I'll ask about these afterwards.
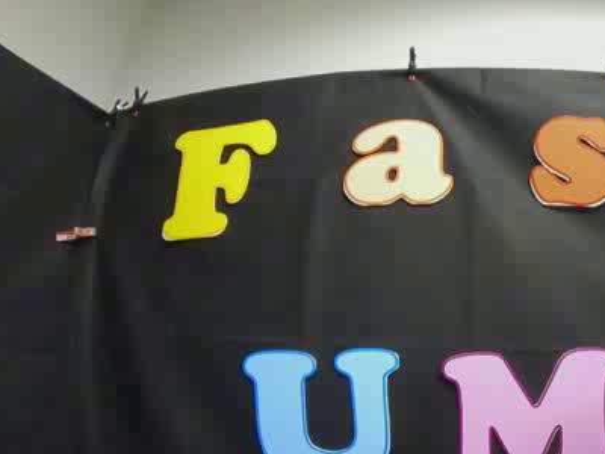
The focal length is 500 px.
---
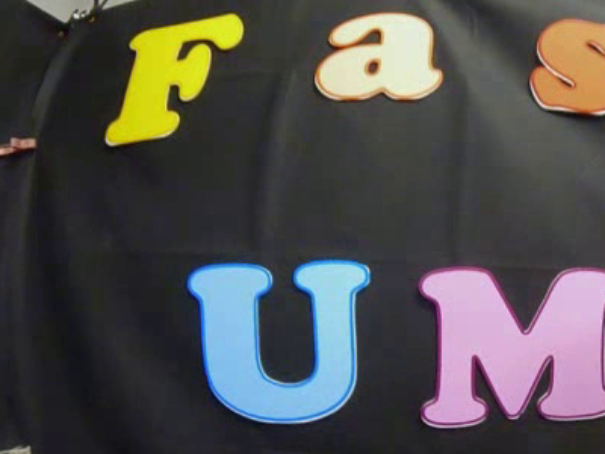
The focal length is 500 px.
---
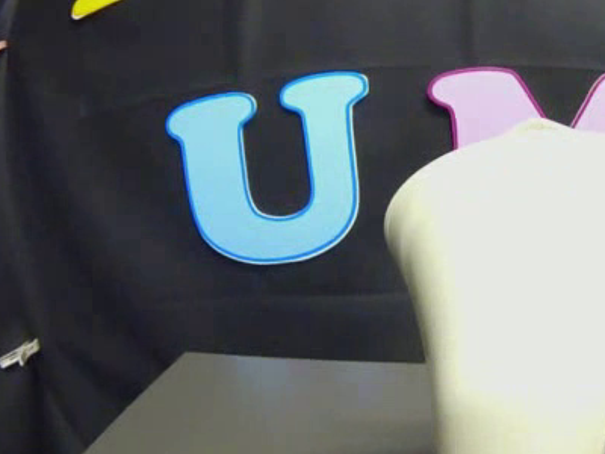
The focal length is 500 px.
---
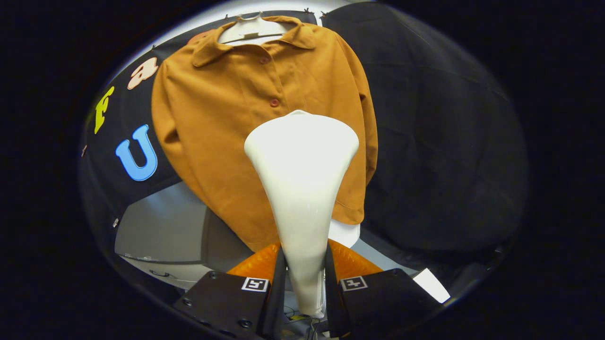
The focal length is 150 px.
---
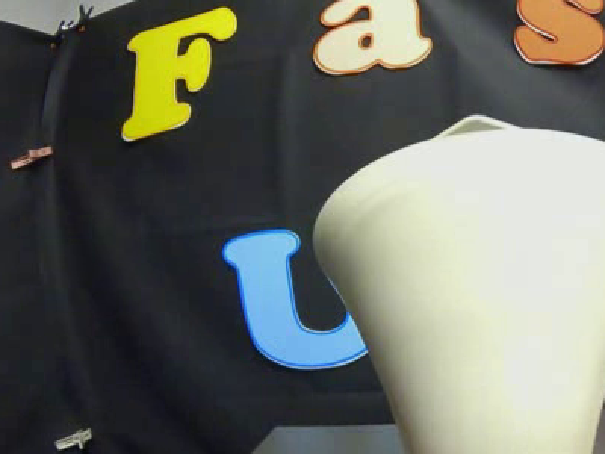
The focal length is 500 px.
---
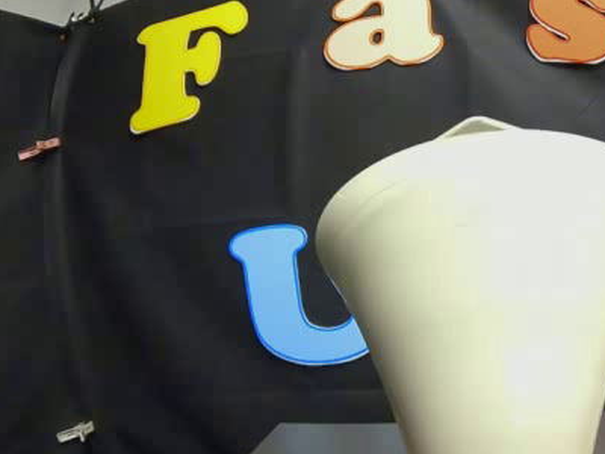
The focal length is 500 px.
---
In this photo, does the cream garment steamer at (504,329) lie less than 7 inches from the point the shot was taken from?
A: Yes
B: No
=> A: Yes
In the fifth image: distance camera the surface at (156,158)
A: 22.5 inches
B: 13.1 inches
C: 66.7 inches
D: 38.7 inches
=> D: 38.7 inches
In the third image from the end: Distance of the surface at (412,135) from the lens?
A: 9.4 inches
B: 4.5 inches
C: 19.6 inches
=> C: 19.6 inches
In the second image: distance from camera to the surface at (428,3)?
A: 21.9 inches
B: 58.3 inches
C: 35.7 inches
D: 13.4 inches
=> C: 35.7 inches
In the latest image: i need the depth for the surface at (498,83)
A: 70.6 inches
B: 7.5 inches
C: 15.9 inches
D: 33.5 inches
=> D: 33.5 inches
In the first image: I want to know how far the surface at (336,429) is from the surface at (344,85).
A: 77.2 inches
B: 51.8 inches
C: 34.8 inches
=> C: 34.8 inches
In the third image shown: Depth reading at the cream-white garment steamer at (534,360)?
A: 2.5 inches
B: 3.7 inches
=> B: 3.7 inches
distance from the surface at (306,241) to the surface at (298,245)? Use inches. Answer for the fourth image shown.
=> 0.3 inches
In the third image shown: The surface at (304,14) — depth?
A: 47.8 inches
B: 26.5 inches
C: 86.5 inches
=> B: 26.5 inches
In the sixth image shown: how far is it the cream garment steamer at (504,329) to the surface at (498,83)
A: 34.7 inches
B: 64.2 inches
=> A: 34.7 inches
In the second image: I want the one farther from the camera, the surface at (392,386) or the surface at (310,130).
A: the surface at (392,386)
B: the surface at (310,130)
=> B: the surface at (310,130)
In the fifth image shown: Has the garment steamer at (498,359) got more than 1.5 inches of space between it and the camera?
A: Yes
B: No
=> A: Yes
